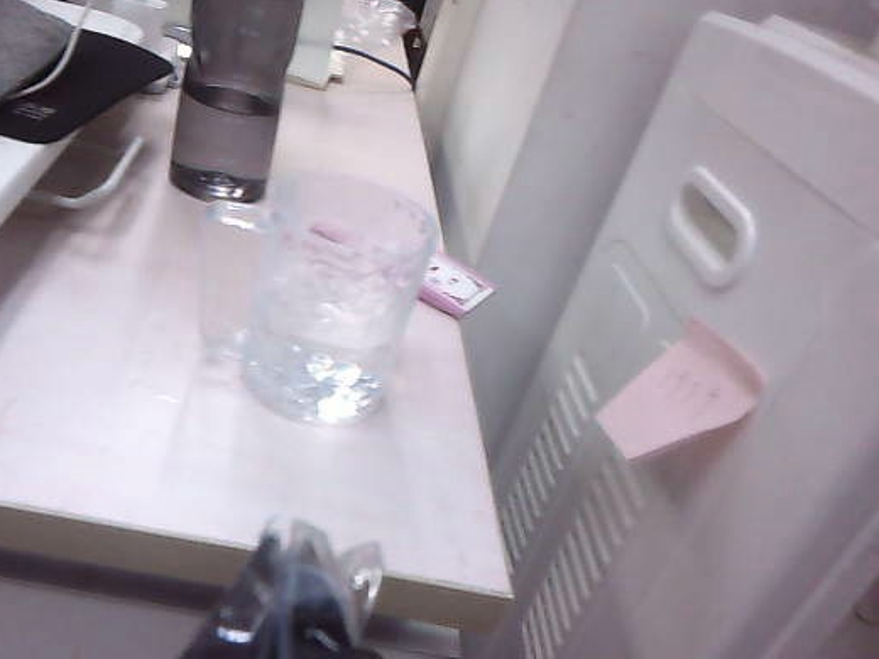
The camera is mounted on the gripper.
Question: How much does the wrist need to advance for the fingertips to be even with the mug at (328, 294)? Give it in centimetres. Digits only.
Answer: 21.8

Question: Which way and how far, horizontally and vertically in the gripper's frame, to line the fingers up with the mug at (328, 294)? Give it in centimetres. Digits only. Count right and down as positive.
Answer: -0.5, 9.7

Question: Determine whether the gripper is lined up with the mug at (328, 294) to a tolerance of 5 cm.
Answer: No.

